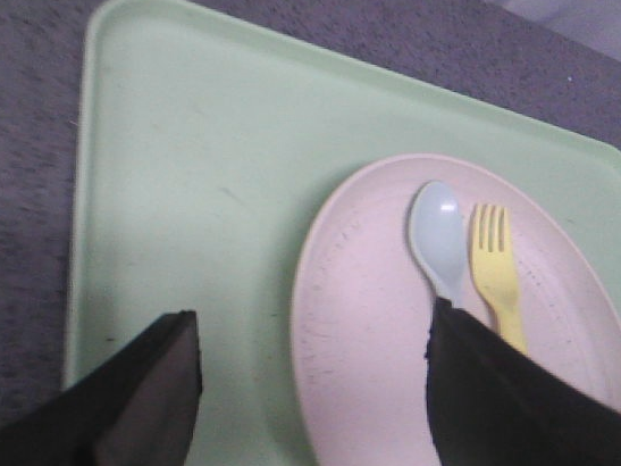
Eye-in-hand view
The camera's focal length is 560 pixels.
Question: Range to the fork @ x=495, y=269?
A. 496 mm B. 1410 mm C. 836 mm D. 294 mm
Answer: D

Question: Give the depth of the plate @ x=370, y=346 relative to the camera.
A. 169 mm B. 353 mm C. 244 mm D. 509 mm
Answer: C

Question: What is the Euclidean distance between the fork @ x=495, y=269 and the spoon @ x=441, y=236?
A. 23 mm B. 67 mm C. 39 mm D. 116 mm
Answer: C

Question: From this vantage point, how far off is the spoon @ x=441, y=236?
A. 279 mm B. 507 mm
Answer: A

Question: From the camera, how far is point x=248, y=342?
A. 217 mm B. 127 mm
Answer: A

Question: Can you estimate how far point x=455, y=450 is from the plate @ x=370, y=346?
A. 385 mm B. 142 mm C. 634 mm D. 234 mm
Answer: B

Question: What's the range from the camera to point x=523, y=100?
A. 269 mm B. 393 mm C. 843 mm D. 576 mm
Answer: B

